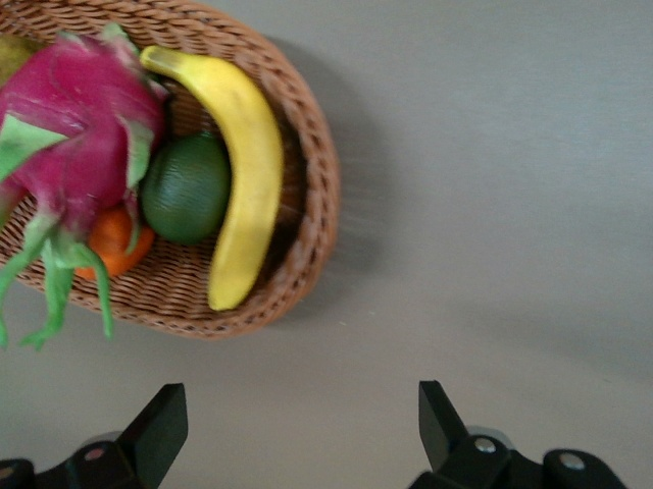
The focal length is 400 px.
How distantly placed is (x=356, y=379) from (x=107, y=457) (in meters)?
0.30

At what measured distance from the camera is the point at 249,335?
1.277 ft

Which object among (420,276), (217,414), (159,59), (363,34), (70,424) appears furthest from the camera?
(70,424)

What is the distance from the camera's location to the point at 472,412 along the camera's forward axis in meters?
0.37

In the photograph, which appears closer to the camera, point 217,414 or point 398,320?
point 398,320

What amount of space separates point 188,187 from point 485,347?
27.9 centimetres

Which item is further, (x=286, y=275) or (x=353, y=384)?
(x=353, y=384)

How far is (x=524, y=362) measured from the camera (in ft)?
1.12

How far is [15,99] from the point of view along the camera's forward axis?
0.24 meters

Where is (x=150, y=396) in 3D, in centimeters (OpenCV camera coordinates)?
(-19.9, 16.8, 43.6)

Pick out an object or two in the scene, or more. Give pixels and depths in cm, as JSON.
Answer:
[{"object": "banana", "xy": [250, 173], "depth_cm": 27.9}, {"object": "basket", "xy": [318, 204], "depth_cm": 26.5}]

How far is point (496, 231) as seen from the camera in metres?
0.32

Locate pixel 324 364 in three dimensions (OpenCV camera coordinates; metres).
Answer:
(-0.004, 0.114, 0.382)

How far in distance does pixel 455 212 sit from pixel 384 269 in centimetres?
7.6

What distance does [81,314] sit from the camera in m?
0.42

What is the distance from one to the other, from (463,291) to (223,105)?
0.24 metres

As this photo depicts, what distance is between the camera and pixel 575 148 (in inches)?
11.39

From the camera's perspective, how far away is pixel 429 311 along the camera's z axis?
0.35 m
